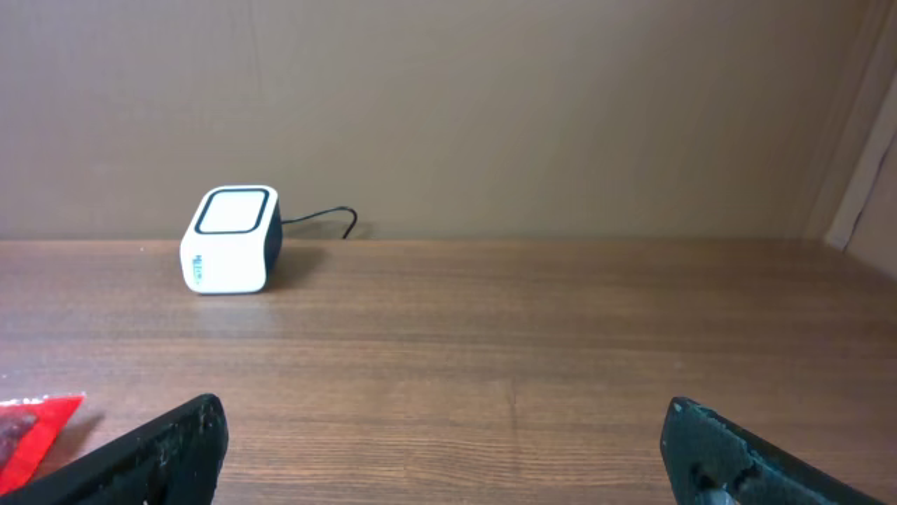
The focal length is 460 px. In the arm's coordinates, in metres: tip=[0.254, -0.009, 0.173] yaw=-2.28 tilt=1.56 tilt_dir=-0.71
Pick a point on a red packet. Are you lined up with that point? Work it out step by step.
Red packet: at (32, 418)
Where the gripper would land if it went straight down: below the picture
Offset right in the picture ≈ -0.280 m
Offset up in the picture ≈ 0.155 m
Picture right, in the arm's axes = (cos(yaw), sin(yaw)) = (cos(-2.28), sin(-2.28)) = (-0.651, -0.759)
Picture up, in the arm's axes = (-sin(yaw), cos(yaw)) = (0.759, -0.651)
Move = offset right × picture right + offset up × picture up = -0.280 × (-0.651, -0.759) + 0.155 × (0.759, -0.651) = (0.300, 0.112) m
Target = tip + move = (0.254, -0.009) + (0.300, 0.112) = (0.554, 0.103) m
Length of the move = √(0.300² + 0.112²) = 0.320 m
Lined up (within 0.02 m)? 0.320 ≥ 0.02, so no
